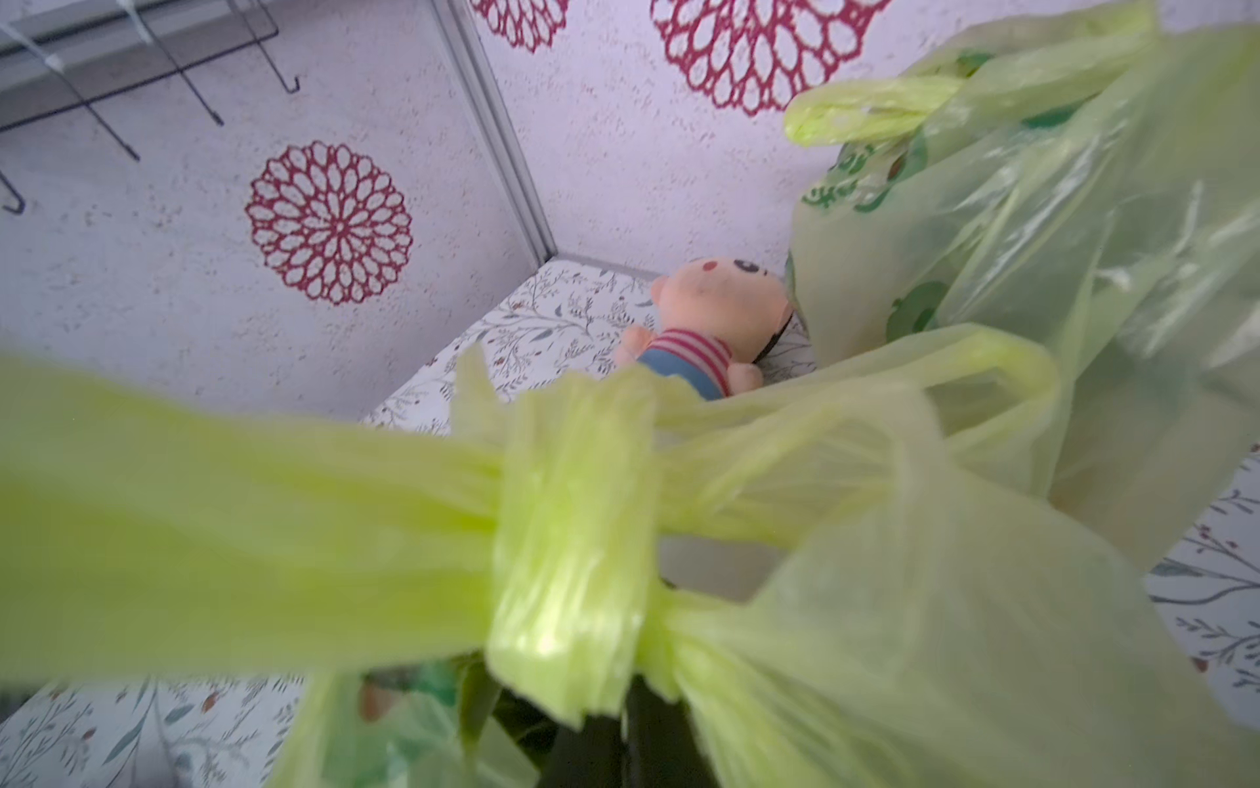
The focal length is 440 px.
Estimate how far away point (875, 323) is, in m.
0.19
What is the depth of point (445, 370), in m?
0.56
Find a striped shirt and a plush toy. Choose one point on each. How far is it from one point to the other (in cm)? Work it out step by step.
Striped shirt: at (693, 346), depth ≈ 35.4 cm
Plush toy: at (724, 305), depth ≈ 36.4 cm
Offset across the image ≈ 4.2 cm
Depth offset = 36.4 - 35.4 = 1.0 cm
Distance = sqrt(offset across the image^2 + depth offset^2) = sqrt(4.2^2 + 1.0^2) = 4.3 cm
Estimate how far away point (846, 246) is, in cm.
19.4
